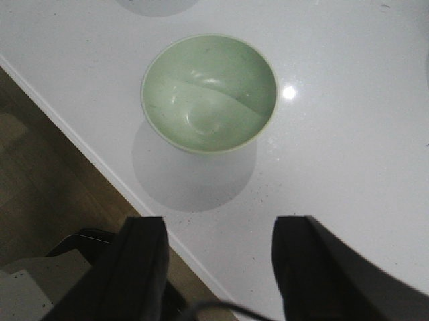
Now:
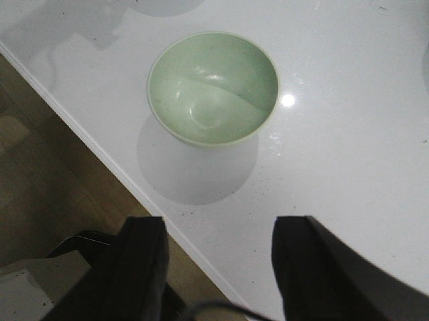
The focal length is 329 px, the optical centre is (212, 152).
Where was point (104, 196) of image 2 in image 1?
[104, 194]
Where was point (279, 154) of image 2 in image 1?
[278, 159]
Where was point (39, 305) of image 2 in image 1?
[39, 306]
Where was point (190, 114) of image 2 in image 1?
[186, 119]
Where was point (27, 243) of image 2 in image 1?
[28, 242]
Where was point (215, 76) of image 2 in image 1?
[212, 80]
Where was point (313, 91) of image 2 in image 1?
[313, 93]
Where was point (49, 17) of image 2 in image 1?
[41, 18]
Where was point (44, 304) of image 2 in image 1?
[44, 305]
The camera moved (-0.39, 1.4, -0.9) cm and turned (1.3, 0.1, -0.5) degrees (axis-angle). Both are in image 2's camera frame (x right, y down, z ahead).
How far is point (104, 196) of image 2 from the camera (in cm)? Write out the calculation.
Same point in image 1: (104, 194)
Lens distortion: small
With the camera's turn undone = (104, 194) rotated by (-1.3, -0.1, 0.5) degrees = (103, 201)
Shift in y = 201 - 196 = 5 px, too small to triangulate
Depth: about 121.7 cm
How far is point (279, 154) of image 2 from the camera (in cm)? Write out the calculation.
Same point in image 1: (278, 159)
Lens distortion: small
With the camera's turn undone = (278, 159) rotated by (-1.3, -0.1, 0.5) degrees = (277, 167)
Shift in y = 167 - 154 = 13 px
Pixels from centre = 167 - 152 = 15 px
Depth = (focal length * move down - pixels from centre * move ahead) / shift = (329 * 1.4 - 15 * (-0.9)) / 13 = (460.6 - (-13.5)) / 13 = 474.1 / 13 = 36.5 cm
